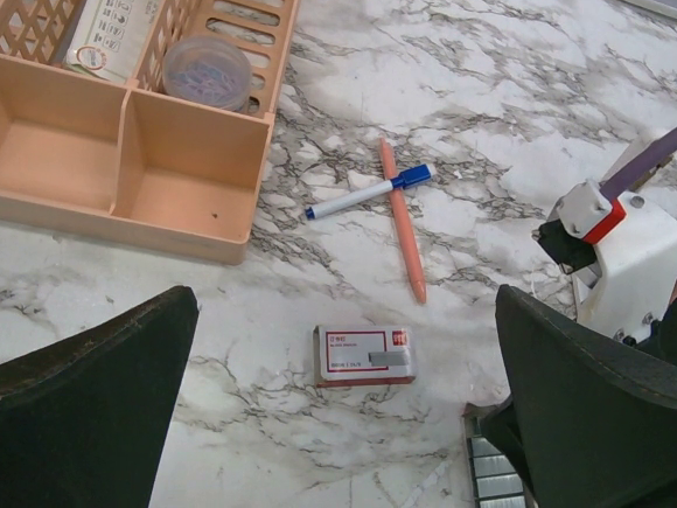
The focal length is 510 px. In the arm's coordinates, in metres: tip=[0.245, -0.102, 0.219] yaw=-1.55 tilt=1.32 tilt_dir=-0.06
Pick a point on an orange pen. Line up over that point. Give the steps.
Orange pen: at (399, 213)
Spot straight below the gripper: (261, 392)
Offset right in the image ≈ 0.095 m
Offset up in the image ≈ 0.138 m
Image right, in the arm's axes = (cos(yaw), sin(yaw)) = (cos(-1.55), sin(-1.55)) = (0.021, -1.000)
Image up, in the arm's axes = (-sin(yaw), cos(yaw)) = (1.000, 0.021)
Move = offset right × image right + offset up × image up = 0.095 × (0.021, -1.000) + 0.138 × (1.000, 0.021) = (0.140, -0.092) m
New position = tip + move = (0.245, -0.102) + (0.140, -0.092) = (0.385, -0.194) m
Distance to move = √(0.140² + (-0.092)²) = 0.168 m
Lined up to begin with (within 0.02 m)? 0.168 ≥ 0.02, so no
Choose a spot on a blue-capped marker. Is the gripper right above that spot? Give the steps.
Blue-capped marker: at (413, 175)
Spot straight below the gripper: (261, 392)
Offset right in the image ≈ 0.101 m
Offset up in the image ≈ 0.165 m
Image right, in the arm's axes = (cos(yaw), sin(yaw)) = (cos(-1.55), sin(-1.55)) = (0.021, -1.000)
Image up, in the arm's axes = (-sin(yaw), cos(yaw)) = (1.000, 0.021)
Move = offset right × image right + offset up × image up = 0.101 × (0.021, -1.000) + 0.165 × (1.000, 0.021) = (0.167, -0.098) m
New position = tip + move = (0.245, -0.102) + (0.167, -0.098) = (0.412, -0.200) m
Distance to move = √(0.167² + (-0.098)²) = 0.194 m
Lined up (within 0.02 m)? 0.194 ≥ 0.02, so no
